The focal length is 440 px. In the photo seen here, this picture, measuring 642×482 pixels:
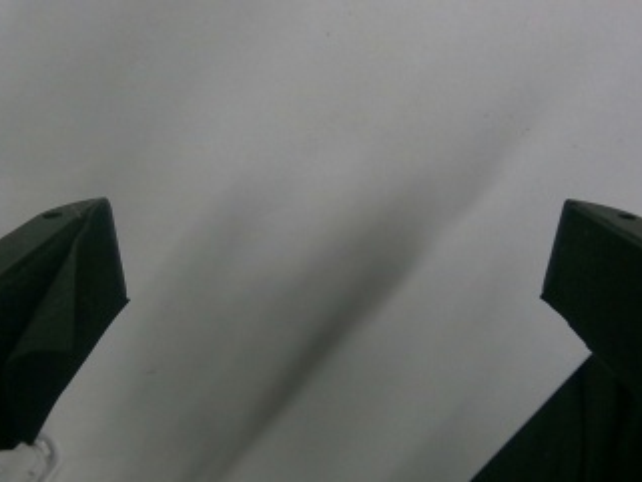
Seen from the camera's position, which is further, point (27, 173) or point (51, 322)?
point (27, 173)

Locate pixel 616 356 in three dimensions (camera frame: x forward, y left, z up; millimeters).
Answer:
(77, -52, -20)

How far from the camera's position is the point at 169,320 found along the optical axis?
12.9 centimetres

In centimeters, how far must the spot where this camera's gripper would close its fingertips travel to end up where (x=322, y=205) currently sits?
2.3

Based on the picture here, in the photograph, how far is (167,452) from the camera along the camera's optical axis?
0.454 feet

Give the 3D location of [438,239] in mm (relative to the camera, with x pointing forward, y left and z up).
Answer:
(133, -36, 0)

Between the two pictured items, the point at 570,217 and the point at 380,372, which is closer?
the point at 570,217

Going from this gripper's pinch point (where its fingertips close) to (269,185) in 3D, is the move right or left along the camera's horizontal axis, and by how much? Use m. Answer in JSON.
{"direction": "left", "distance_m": 0.023}

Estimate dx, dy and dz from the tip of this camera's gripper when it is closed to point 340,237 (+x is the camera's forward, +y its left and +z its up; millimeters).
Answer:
(17, 3, 7)

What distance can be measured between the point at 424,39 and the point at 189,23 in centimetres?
6.3

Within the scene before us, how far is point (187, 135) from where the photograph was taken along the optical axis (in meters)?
0.118

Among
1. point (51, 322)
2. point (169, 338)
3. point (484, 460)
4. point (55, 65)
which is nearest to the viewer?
point (51, 322)

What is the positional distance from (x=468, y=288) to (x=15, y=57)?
142 millimetres

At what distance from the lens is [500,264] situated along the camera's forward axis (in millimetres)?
137

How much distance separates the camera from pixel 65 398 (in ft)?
0.428

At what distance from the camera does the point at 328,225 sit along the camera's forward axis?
0.128m

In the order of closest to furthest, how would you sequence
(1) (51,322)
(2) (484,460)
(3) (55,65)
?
(1) (51,322) → (3) (55,65) → (2) (484,460)

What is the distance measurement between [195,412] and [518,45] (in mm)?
146

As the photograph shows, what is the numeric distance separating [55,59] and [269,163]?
61mm

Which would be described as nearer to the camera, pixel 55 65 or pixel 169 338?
pixel 55 65

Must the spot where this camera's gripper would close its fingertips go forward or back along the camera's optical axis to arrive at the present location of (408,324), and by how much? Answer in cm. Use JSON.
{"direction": "forward", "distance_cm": 2.6}

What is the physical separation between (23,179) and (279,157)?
7.0cm

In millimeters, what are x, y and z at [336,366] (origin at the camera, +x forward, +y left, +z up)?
(139, -5, -40)

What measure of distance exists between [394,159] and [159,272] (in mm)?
75

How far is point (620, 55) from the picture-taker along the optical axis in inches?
4.99

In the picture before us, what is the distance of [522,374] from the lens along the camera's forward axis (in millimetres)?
147

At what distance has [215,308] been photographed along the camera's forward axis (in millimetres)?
130
